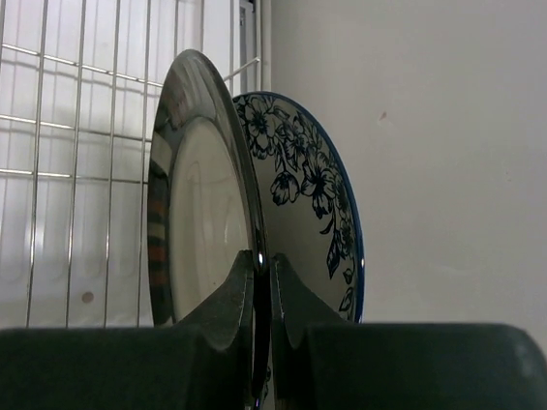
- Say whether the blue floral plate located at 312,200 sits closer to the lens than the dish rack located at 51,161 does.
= yes
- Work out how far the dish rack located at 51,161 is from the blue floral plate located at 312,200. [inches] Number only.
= 9.1
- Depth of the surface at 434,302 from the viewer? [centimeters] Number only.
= 31.4
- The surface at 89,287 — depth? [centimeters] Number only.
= 31.4
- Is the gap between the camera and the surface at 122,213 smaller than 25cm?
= no
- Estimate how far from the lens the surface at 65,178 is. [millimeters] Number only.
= 310
